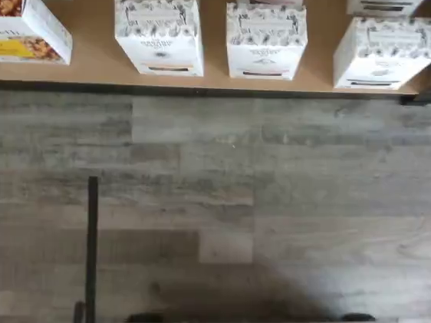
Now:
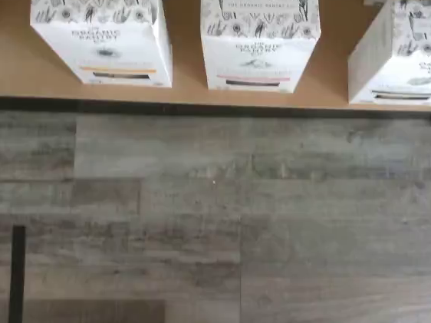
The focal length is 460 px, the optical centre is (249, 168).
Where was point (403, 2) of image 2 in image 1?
[362, 21]
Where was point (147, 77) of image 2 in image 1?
[187, 69]
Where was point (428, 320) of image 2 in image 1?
[391, 248]
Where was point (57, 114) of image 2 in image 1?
[118, 96]
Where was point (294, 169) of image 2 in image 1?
[294, 137]
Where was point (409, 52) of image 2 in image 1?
[366, 55]
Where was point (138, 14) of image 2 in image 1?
[185, 30]
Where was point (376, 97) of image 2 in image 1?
[351, 83]
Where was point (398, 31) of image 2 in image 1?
[359, 40]
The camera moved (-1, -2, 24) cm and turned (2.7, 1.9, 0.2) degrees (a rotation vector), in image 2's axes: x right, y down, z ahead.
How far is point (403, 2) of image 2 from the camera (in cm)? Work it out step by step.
In image 1: (362, 21)
Lens distortion: small
With the camera's turn undone = (362, 21) rotated by (-2.7, -1.9, -0.2) degrees = (344, 45)
Shift in x = 344 - 403 = -59 px
Pixels from centre = 344 - 249 = 95 px
Depth = (focal length * move right - pixels from centre * move ahead) / shift = (460 * (-1) - 95 * 24) / (-59) = (-460 - 2280) / (-59) = -2740 / (-59) = 46.4 cm
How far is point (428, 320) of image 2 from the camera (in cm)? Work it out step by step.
In image 1: (391, 248)
Lens distortion: small
With the camera's turn undone = (391, 248) rotated by (-2.7, -1.9, -0.2) degrees = (376, 269)
Shift in x = 376 - 428 = -52 px
Pixels from centre = 376 - 249 = 127 px
Depth = (focal length * move right - pixels from centre * move ahead) / shift = (460 * (-1) - 127 * 24) / (-52) = (-460 - 3048) / (-52) = -3508 / (-52) = 67.5 cm
